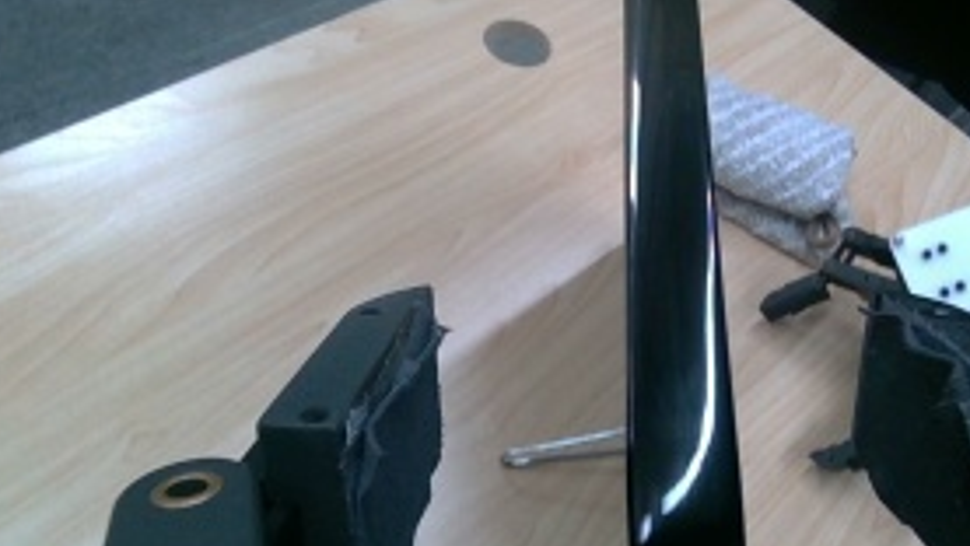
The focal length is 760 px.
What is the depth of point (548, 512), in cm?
37.7
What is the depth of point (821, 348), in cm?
46.9
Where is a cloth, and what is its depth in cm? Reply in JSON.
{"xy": [782, 152], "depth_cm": 47.2}
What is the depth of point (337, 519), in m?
0.075
